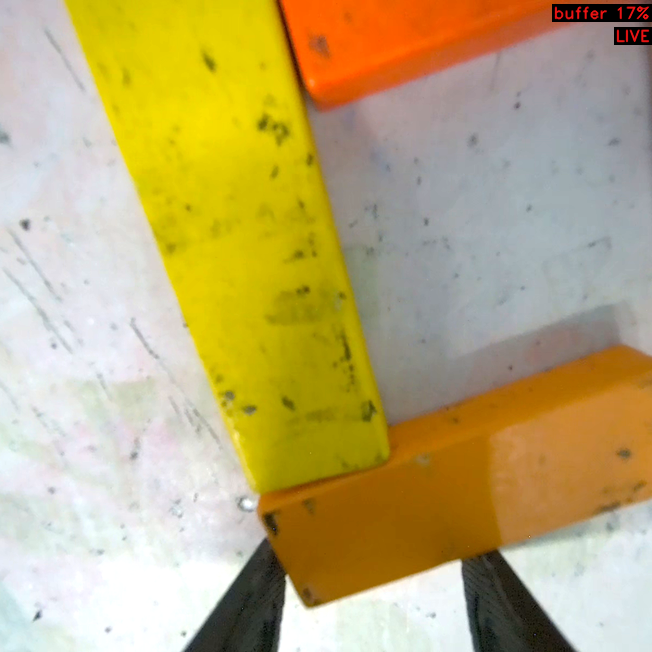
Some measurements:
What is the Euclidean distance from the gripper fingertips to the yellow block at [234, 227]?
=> 7.9 cm
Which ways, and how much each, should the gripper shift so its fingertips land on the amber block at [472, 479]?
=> 2.1 cm to the right, 3.1 cm up, 0.8 cm back
